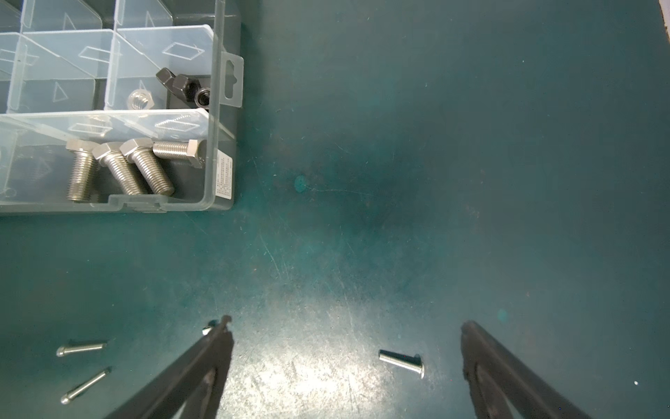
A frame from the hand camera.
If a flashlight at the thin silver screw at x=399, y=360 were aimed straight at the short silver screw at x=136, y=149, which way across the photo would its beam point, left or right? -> Left
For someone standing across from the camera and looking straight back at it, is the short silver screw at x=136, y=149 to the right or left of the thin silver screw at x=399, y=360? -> Right
